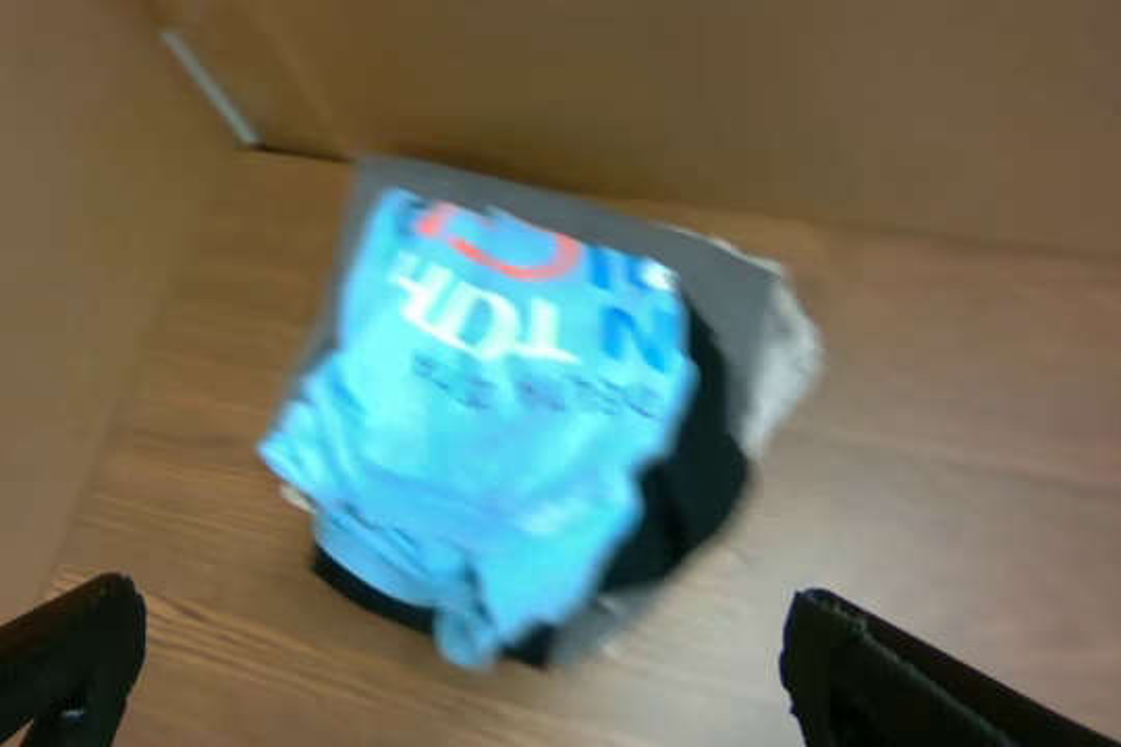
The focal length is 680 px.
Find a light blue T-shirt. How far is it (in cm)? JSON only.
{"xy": [480, 416], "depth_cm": 33.7}
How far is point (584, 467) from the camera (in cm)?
31.1
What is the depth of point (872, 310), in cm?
47.4
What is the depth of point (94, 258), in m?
0.49
